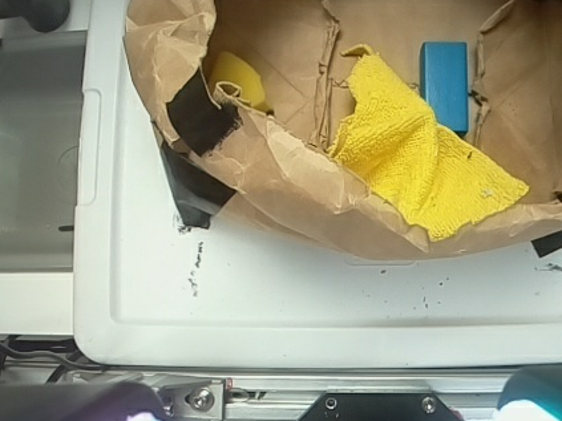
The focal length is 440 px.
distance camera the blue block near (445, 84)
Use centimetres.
28.6 centimeters.
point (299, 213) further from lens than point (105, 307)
Nope.
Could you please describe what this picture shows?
An open brown paper bag patched with black tape holds a yellow cloth, a blue block and a yellow object, on a white surface above a metal rail.
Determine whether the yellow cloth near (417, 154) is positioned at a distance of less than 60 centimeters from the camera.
Yep.
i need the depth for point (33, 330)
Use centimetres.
30.9 centimeters.
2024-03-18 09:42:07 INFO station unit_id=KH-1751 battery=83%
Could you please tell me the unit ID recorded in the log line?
The unit ID recorded in the log line is KH-1751.
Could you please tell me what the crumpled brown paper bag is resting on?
The brown paper bag is resting on a white plastic surface with a raised rim.
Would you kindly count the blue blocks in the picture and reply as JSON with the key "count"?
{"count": 1}
